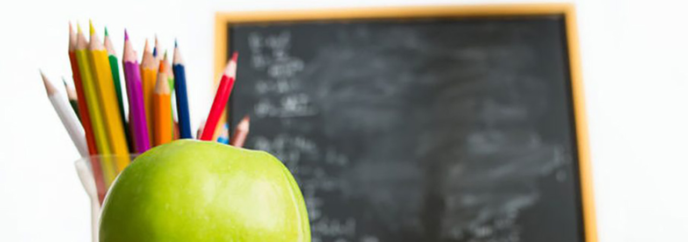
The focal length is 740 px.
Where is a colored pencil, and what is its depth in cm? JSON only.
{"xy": [93, 107], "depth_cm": 37.7}
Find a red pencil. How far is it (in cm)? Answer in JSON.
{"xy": [86, 118], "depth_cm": 37.9}
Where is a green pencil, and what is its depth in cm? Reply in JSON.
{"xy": [117, 84], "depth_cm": 38.2}
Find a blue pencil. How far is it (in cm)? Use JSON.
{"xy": [181, 95], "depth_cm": 39.2}
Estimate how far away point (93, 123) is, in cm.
37.7
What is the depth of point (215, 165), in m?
0.302
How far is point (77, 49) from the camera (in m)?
0.374
